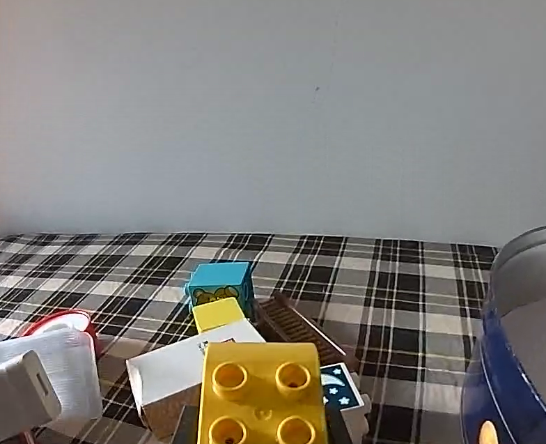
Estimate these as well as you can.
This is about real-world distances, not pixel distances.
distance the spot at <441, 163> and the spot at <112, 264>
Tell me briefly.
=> Approximately 12.6 in.
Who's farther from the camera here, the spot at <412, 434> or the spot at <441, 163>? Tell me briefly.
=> The farther one is the spot at <441, 163>.
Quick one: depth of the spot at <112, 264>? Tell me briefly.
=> It's 15.7 in away.
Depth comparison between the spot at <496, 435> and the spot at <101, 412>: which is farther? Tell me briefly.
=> The spot at <101, 412> is further away.
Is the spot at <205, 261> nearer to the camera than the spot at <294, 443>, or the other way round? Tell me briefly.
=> Pretty sure it's the spot at <294, 443>.
